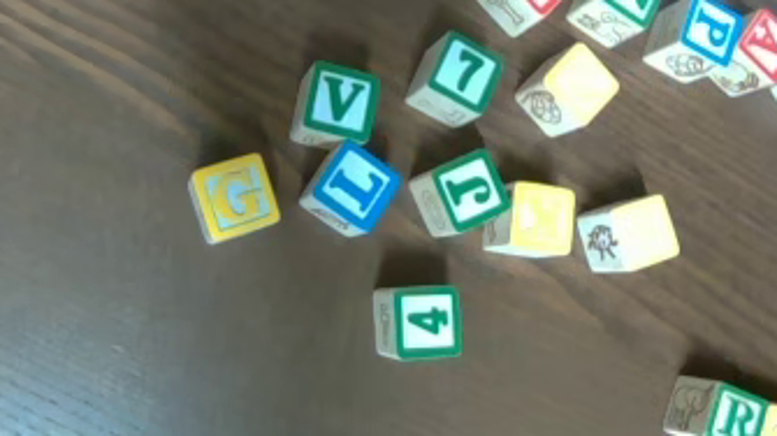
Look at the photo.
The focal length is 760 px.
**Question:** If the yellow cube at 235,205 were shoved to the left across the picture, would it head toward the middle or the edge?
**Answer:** the edge

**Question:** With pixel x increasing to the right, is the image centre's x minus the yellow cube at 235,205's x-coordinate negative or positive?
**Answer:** positive

